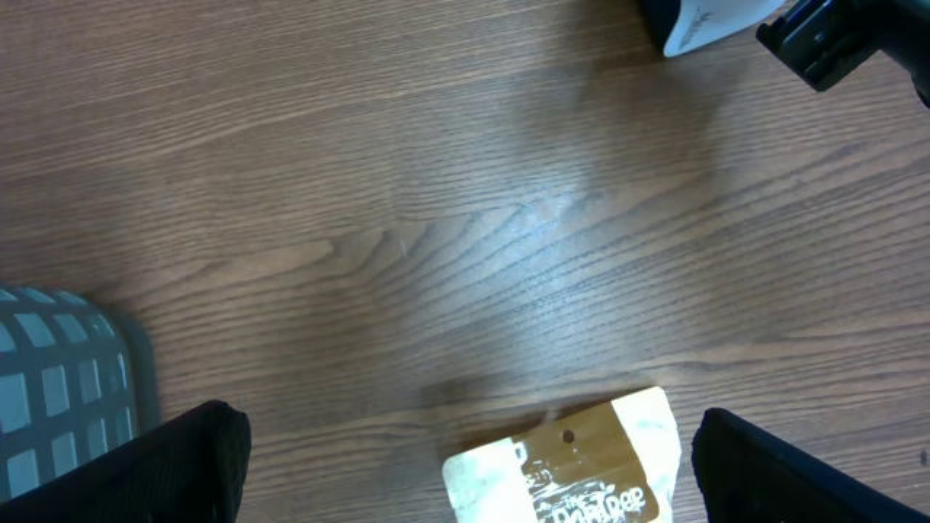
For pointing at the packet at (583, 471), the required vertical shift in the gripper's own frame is down.
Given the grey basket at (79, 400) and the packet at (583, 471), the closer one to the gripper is the packet.
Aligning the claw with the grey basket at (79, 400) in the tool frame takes 19.2 cm to the left and 9.2 cm down.
